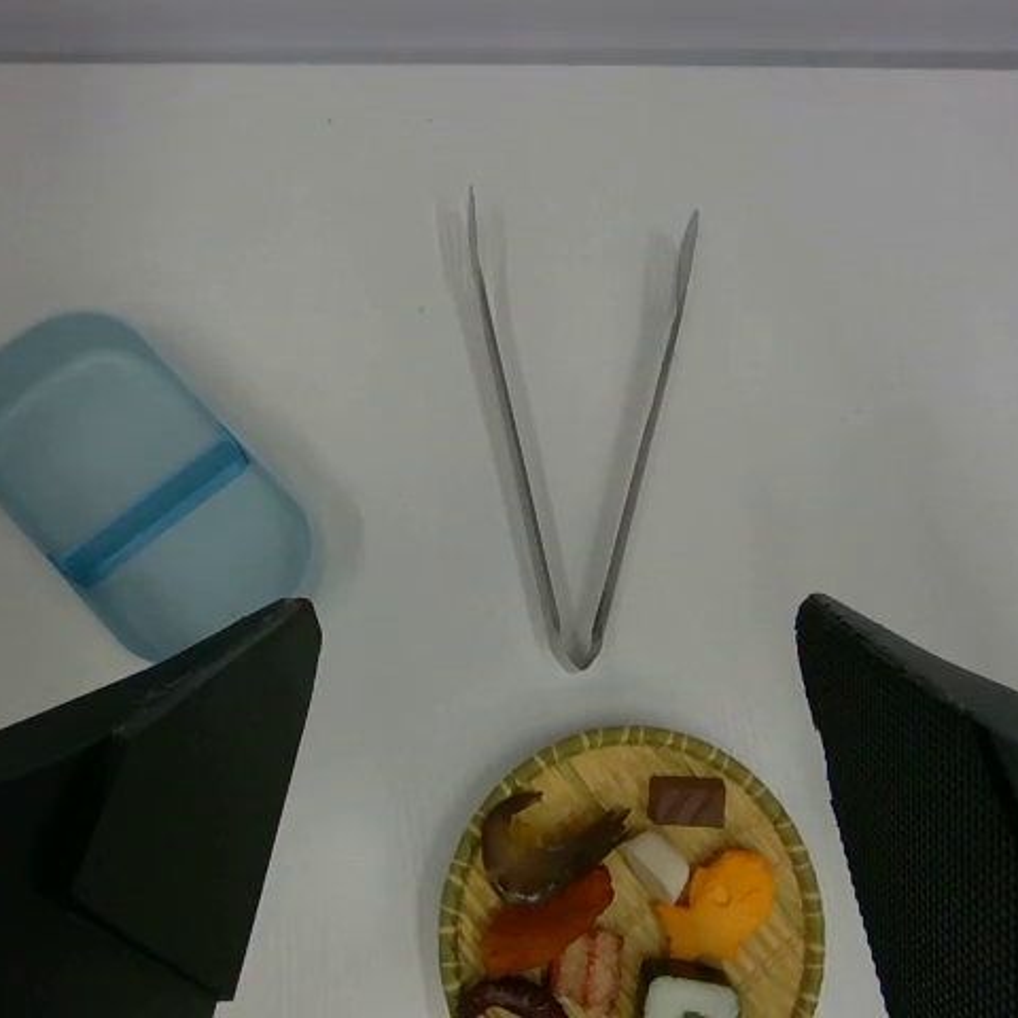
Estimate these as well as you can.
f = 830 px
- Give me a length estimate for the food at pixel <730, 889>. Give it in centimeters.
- 5.9 centimetres
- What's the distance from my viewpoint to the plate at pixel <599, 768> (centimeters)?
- 39.7 centimetres
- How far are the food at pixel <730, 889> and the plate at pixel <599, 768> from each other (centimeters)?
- 8.0 centimetres
